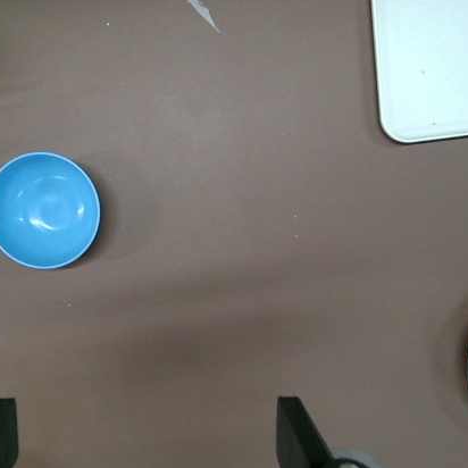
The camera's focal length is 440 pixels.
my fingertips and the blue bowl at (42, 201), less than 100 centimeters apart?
Yes
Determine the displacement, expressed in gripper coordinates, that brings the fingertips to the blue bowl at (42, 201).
Left 15.7 centimeters, then up 7.6 centimeters, then forward 39.0 centimeters
